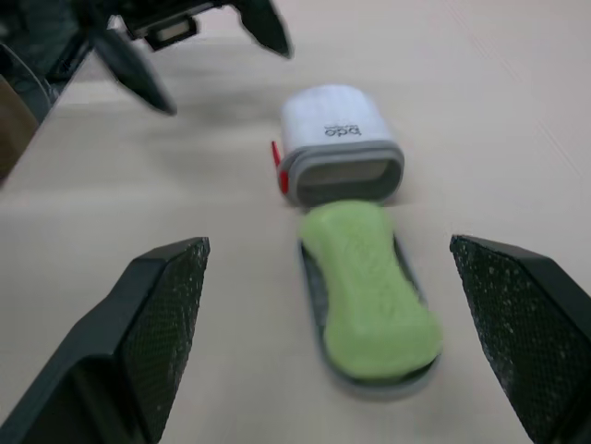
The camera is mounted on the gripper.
Measure how much further back the point at x=358, y=314 is relative to the point at x=157, y=289.
A: 8.0 centimetres
B: 14.9 centimetres
C: 4.3 centimetres

A

depth check: the point at x=328, y=303 beyond the point at x=403, y=349?
A: No
B: Yes

B

What is the depth value of the point at x=572, y=392?
A: 6.0 centimetres
B: 3.0 centimetres
C: 4.2 centimetres
D: 2.1 centimetres

A

